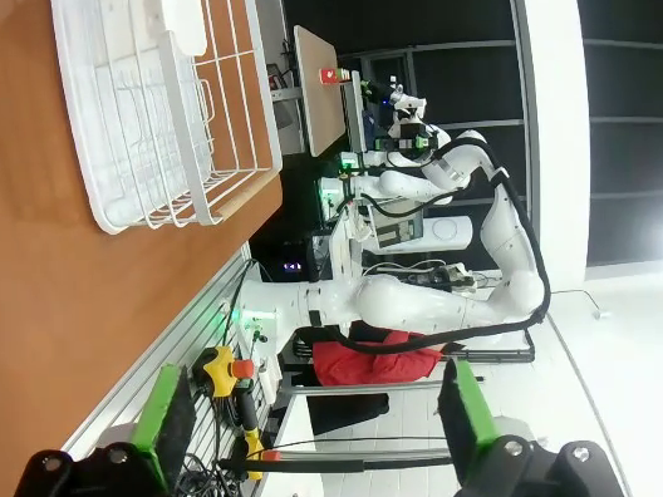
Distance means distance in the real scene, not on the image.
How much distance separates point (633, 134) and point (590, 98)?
0.562 meters

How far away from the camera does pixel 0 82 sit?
12.21 inches

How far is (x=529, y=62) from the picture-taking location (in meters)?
3.287

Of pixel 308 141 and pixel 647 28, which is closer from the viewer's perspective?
pixel 308 141

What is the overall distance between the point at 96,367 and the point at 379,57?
141.39 inches

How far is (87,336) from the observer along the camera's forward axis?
0.426 m

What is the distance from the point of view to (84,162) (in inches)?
16.87

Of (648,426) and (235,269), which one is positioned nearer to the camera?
(235,269)

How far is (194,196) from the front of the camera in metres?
0.437

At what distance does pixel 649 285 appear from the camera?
345.4cm

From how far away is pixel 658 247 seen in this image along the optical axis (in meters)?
3.733

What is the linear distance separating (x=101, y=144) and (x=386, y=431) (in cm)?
264.2

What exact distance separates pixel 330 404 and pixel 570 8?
353.8 cm

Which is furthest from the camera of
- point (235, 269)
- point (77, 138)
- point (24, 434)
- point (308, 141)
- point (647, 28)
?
point (647, 28)

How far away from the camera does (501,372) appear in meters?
2.968

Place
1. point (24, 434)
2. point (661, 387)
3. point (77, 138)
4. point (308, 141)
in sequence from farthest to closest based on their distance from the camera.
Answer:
point (661, 387)
point (308, 141)
point (77, 138)
point (24, 434)

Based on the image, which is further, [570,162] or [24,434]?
[570,162]

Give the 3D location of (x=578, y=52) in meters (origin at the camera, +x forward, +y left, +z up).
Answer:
(3.149, -2.060, 1.618)

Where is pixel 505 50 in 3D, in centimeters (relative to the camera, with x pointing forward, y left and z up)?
(338.8, -147.1, 165.0)

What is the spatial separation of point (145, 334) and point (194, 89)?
0.418m

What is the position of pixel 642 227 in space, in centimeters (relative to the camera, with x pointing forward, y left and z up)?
(368.8, -300.8, 19.7)

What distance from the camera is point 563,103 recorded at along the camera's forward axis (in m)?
3.322

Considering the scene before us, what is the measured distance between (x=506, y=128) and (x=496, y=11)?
3.312 feet
